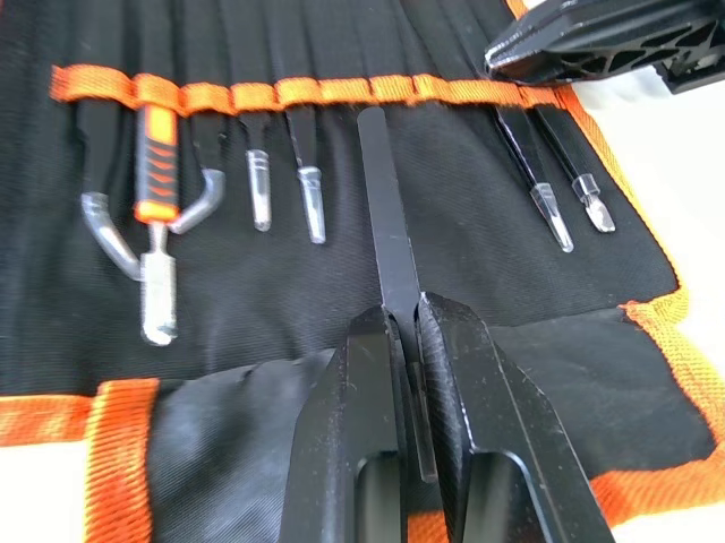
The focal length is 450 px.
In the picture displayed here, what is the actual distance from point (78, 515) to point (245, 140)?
109mm

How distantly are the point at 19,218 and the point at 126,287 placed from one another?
1.19 inches

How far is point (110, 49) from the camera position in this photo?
0.14 metres

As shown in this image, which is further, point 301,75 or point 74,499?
point 301,75

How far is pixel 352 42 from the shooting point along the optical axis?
16.6 cm

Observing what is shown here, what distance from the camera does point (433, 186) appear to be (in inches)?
5.71

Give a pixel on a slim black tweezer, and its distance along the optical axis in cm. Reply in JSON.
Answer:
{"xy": [385, 215], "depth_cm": 12.3}

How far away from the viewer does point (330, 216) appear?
0.442ft

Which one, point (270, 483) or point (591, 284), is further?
point (591, 284)

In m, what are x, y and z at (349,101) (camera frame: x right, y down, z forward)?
(-0.005, -0.058, 0.153)

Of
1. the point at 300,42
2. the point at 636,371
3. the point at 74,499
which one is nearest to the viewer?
the point at 74,499

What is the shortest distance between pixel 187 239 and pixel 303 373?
5.3 centimetres

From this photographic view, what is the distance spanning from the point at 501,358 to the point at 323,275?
6.6cm

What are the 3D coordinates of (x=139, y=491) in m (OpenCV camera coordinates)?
(-0.045, 0.044, 0.088)

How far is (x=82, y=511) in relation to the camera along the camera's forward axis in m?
0.09

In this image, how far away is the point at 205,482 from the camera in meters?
0.09

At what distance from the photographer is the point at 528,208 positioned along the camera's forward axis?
0.15 m

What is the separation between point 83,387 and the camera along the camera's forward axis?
101 mm
